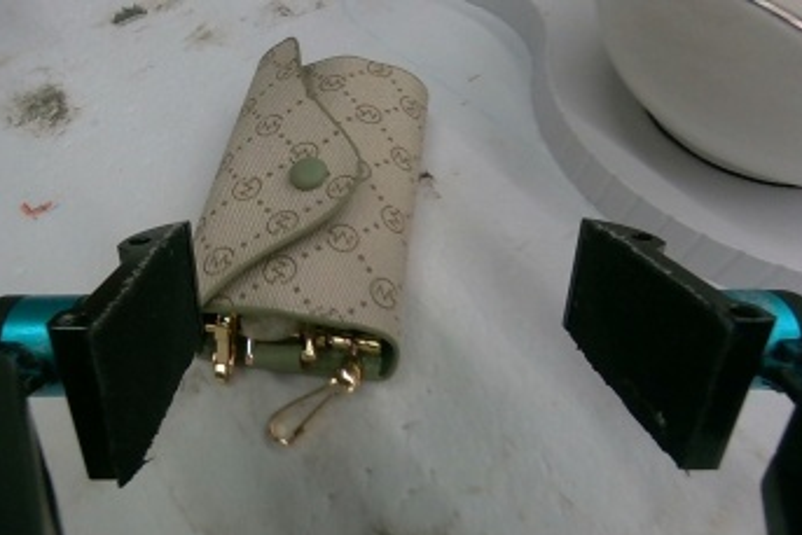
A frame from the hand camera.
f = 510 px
How wide is the beige patterned pouch from the gripper's point of view? Reply in plain English. -> About 5.6 cm across.
How far away does the beige patterned pouch sit from the point where this was shot? Reply in plain English. -> Somewhere near 13.0 cm.
How far away from the viewer does the grey-green snap button sit? Reply in plain English. -> Its depth is about 13.4 cm.
